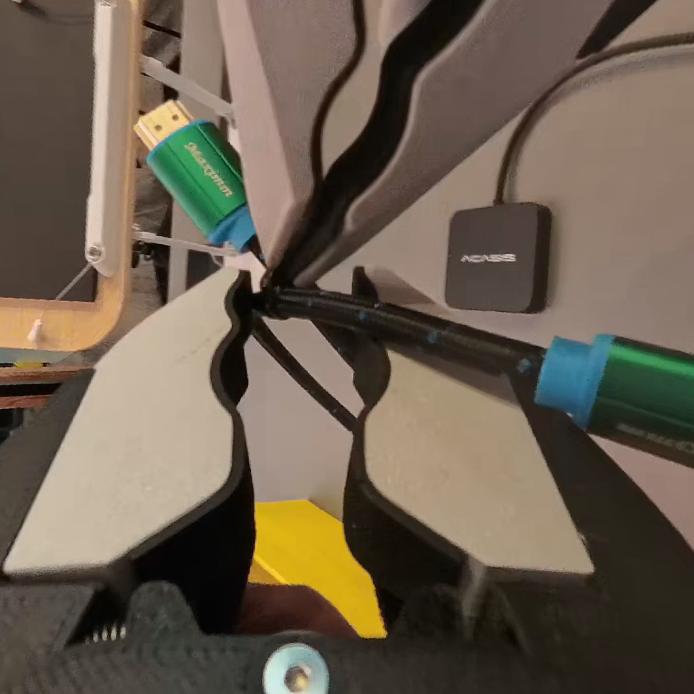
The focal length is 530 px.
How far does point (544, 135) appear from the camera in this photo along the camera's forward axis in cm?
29.7

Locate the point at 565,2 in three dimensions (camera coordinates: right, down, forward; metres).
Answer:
(0.031, -0.050, 0.076)

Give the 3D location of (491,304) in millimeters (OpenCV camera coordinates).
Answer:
(81, -25, 309)

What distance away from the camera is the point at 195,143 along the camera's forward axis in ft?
0.38

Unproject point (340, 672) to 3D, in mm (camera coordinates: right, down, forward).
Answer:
(-1, 30, 52)

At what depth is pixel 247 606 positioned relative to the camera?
10.1cm

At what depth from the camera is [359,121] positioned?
41.1cm

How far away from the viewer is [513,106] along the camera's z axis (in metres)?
0.09

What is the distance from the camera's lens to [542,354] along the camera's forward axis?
0.08 metres

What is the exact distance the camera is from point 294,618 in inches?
3.83

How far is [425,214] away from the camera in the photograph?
36.3 cm

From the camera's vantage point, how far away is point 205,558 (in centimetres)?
7.1
